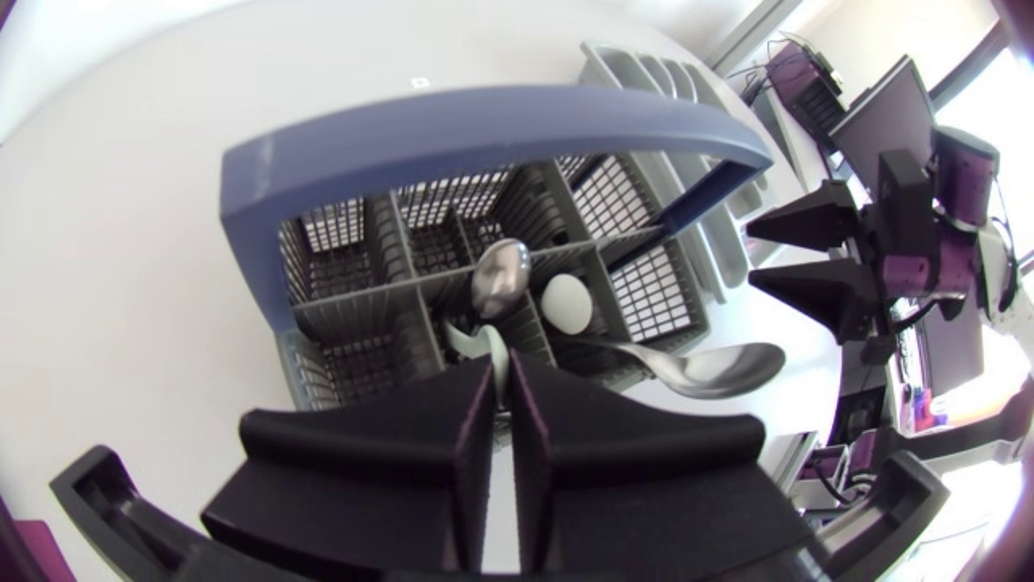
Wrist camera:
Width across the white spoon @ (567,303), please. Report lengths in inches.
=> Probably around 1.1 in.
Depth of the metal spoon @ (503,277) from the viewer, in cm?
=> Roughly 16.2 cm from the viewpoint.
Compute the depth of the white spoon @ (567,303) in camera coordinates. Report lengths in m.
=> Roughly 0.167 m from the viewpoint.
